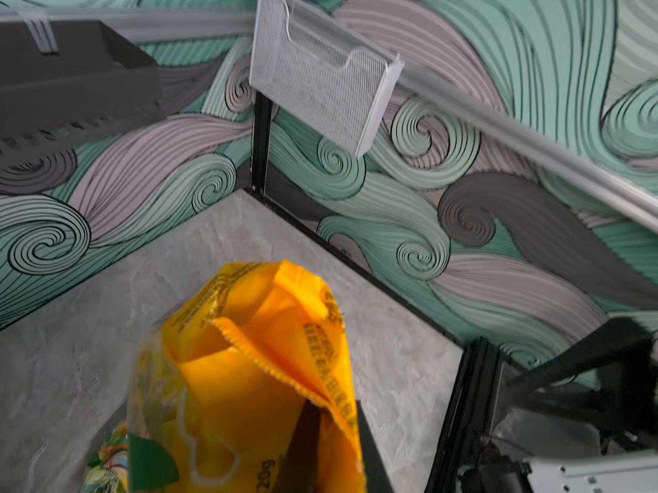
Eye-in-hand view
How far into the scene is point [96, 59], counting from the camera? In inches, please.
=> 14.2 inches
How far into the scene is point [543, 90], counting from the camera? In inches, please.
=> 16.3 inches
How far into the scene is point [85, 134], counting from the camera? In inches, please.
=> 11.6 inches
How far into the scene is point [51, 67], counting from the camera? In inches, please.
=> 13.0 inches
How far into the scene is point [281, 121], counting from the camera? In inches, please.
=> 27.7 inches
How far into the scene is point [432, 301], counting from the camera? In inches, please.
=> 28.6 inches
